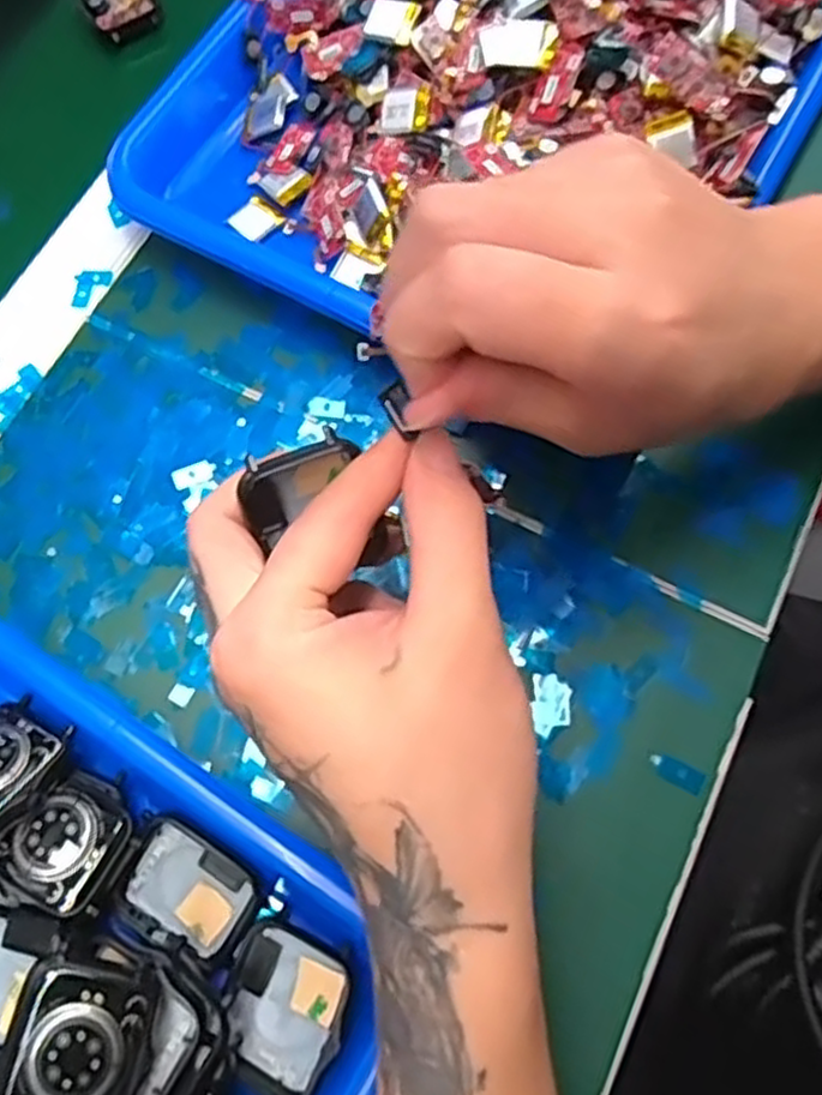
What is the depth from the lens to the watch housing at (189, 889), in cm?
26.6
